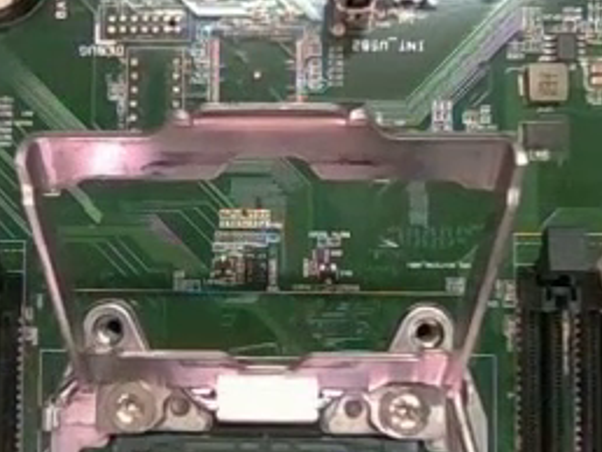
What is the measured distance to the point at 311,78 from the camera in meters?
0.166

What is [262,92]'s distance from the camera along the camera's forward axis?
0.165 meters

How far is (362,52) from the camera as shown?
6.54 inches

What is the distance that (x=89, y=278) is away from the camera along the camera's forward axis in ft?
0.535

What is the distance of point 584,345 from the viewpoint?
163 mm

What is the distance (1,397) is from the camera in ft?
0.526

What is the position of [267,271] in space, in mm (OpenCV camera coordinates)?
(-6, 8, 165)

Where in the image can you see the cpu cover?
(267, 147)

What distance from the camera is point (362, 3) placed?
157 mm

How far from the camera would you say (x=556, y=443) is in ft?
0.536

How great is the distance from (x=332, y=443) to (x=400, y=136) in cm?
5.4

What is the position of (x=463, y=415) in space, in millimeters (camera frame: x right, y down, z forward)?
(27, 32, 163)

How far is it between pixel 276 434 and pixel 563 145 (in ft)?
0.234

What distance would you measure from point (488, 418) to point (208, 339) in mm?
50

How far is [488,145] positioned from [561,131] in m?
0.013
